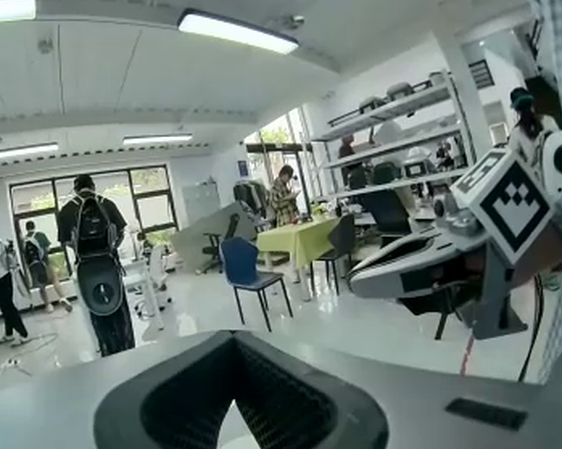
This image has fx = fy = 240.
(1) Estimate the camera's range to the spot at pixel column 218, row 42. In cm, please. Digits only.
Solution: 214.3
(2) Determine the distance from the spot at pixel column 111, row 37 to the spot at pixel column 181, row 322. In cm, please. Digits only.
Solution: 301.0
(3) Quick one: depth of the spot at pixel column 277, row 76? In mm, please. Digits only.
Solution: 3225
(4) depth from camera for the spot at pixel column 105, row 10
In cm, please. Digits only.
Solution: 108.8
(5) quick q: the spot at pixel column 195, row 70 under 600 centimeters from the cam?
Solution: Yes.
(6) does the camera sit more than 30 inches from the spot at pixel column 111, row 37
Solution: Yes.
